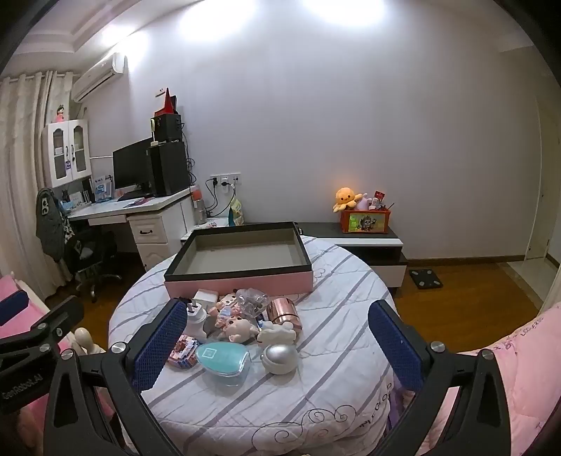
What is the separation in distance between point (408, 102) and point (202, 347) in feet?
5.917

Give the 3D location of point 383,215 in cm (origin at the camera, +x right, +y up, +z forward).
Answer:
(71.1, 16.5, 130.3)

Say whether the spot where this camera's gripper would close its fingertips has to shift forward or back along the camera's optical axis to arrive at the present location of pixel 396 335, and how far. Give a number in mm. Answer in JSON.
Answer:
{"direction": "back", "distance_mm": 55}

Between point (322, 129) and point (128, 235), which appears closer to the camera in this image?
point (322, 129)

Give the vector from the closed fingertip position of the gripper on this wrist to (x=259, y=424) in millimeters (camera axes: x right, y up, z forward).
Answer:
(-19, -166, 44)

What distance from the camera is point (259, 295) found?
0.333 m

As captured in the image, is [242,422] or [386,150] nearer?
[242,422]

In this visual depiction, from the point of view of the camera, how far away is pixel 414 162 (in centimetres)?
131.0

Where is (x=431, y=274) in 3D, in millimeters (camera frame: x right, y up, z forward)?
(1308, -284, 1464)

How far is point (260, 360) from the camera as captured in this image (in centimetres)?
26.1

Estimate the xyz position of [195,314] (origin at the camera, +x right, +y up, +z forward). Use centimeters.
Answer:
(-11.6, -10.6, 28.3)

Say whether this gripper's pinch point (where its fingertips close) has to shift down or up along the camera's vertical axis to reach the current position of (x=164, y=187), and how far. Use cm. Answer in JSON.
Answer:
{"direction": "up", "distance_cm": 39.9}

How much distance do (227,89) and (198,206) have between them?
91.9cm

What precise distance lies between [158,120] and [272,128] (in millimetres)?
810

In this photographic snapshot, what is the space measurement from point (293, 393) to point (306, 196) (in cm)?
143.6

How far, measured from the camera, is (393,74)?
1.058 meters

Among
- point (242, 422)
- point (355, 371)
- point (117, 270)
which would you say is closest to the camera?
point (242, 422)

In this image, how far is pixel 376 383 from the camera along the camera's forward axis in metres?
0.209

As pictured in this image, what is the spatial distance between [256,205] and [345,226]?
67.6 centimetres

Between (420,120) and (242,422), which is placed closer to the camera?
(242,422)

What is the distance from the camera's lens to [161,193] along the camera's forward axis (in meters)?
1.321

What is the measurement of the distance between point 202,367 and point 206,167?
1560mm

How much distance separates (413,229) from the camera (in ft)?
4.963

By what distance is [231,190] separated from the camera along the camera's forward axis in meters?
1.587

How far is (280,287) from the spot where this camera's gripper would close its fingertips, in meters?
0.263

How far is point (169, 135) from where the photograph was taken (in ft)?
4.037

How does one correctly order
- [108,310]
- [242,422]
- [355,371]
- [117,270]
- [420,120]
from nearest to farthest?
[242,422] < [355,371] < [420,120] < [108,310] < [117,270]
